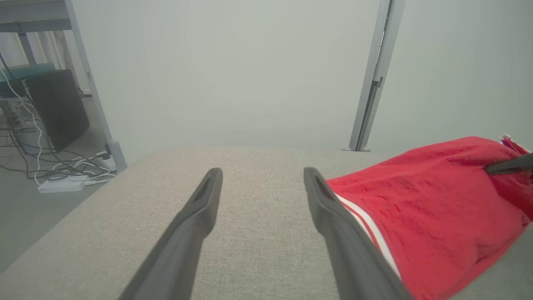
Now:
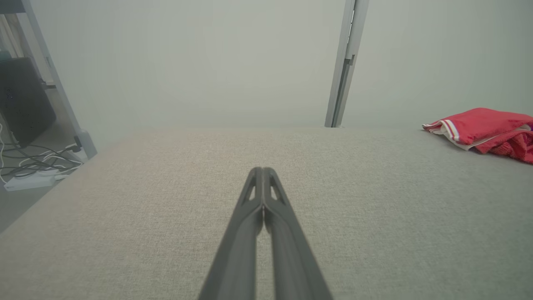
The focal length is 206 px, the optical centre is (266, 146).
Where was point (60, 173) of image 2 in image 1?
[89, 179]
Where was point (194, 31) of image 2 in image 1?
[224, 52]
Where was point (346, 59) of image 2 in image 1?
[374, 81]
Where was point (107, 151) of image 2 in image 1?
[137, 167]
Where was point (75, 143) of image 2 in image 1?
[105, 151]
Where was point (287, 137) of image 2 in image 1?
[313, 162]
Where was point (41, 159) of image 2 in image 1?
[73, 164]
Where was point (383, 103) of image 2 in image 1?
[412, 127]
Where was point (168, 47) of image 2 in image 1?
[199, 66]
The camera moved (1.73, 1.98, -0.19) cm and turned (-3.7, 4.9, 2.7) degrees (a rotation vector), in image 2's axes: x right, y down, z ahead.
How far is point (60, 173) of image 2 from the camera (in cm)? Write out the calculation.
In image 1: (89, 179)
Lens distortion: too large to triangulate
Estimated depth ≈ 95.1 cm
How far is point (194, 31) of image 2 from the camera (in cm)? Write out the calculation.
In image 1: (224, 52)
Lens distortion: small
Corrected for the turn = (224, 52) rotated by (3.7, -4.9, -2.7) degrees = (199, 36)
Disparity in x = 199 - 194 = 5 px, too small to triangulate
Estimated depth ≈ 62.6 cm
